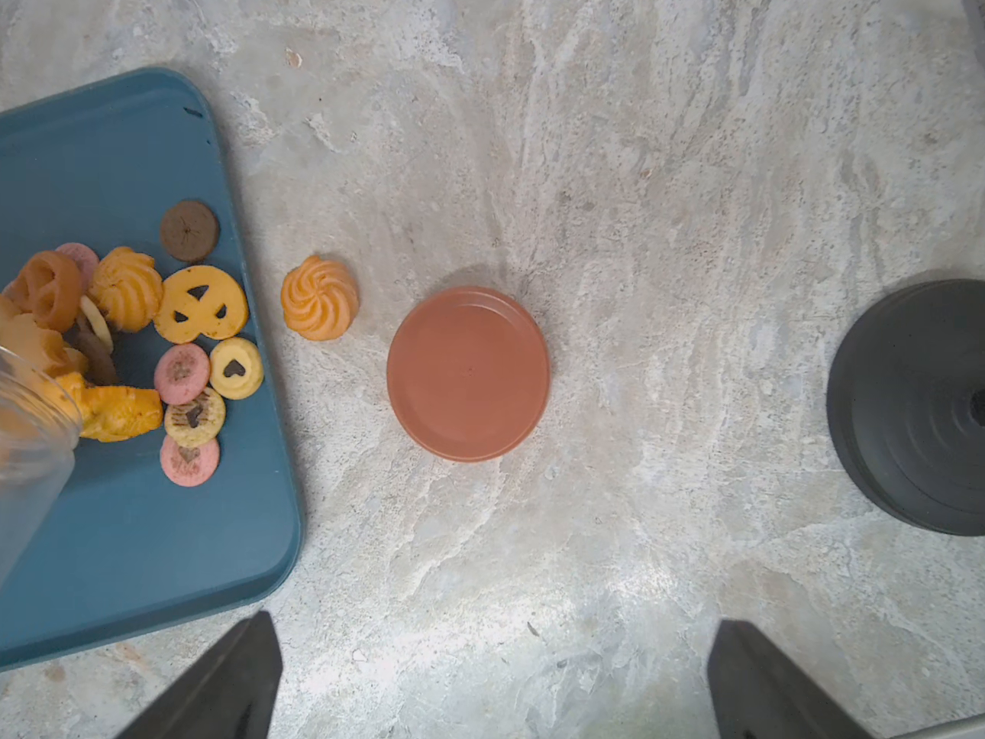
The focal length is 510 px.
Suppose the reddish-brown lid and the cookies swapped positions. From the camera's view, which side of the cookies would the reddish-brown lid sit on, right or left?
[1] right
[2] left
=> 2
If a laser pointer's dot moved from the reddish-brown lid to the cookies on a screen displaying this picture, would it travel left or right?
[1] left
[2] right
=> 1
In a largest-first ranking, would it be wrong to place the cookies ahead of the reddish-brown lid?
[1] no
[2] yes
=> 2
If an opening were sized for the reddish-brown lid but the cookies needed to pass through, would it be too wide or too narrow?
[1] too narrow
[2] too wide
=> 2
